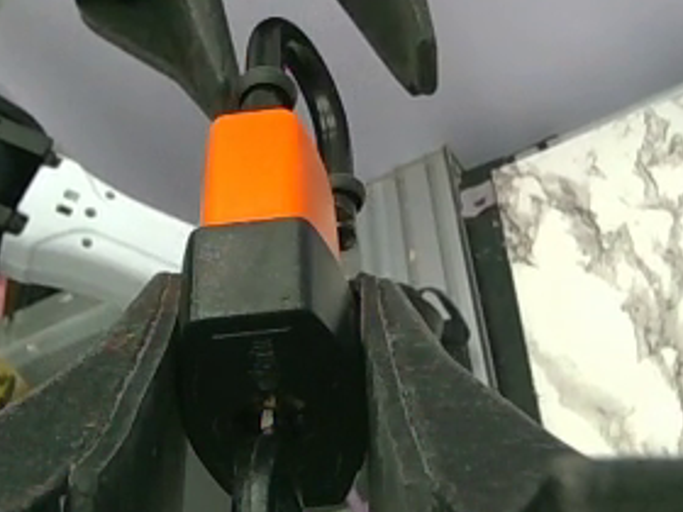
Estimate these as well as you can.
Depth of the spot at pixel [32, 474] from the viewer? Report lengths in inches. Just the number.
3.1

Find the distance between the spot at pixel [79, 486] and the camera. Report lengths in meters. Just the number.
0.078

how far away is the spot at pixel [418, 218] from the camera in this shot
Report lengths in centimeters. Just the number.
81.2

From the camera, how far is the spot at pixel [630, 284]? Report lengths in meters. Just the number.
0.666

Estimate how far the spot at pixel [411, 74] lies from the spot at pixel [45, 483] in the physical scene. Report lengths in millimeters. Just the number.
135

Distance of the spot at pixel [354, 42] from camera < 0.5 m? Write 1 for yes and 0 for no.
0

